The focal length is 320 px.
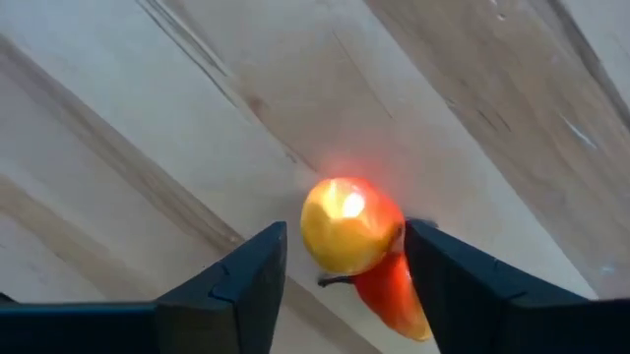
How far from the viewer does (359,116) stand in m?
0.107

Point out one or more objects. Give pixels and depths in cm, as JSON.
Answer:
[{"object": "yellow-red fruit", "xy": [356, 236], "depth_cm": 9.3}]

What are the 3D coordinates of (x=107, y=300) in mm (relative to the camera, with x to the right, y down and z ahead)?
(-91, 52, 133)

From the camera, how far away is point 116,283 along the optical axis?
0.130 metres

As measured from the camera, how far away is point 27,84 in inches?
4.07

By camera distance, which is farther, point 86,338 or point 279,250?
point 279,250

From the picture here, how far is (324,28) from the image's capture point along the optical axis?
9.8cm

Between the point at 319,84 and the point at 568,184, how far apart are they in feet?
0.320

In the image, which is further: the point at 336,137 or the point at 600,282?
the point at 600,282

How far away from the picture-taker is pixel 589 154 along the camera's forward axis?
111 millimetres

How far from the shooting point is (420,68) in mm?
102

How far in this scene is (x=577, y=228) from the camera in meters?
0.121

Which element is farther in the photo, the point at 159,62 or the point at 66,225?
the point at 66,225

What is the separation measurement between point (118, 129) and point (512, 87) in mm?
133

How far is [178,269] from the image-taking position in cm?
12.8

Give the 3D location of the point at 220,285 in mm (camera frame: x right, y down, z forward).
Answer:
(-20, 21, 63)

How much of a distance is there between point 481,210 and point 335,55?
78 mm
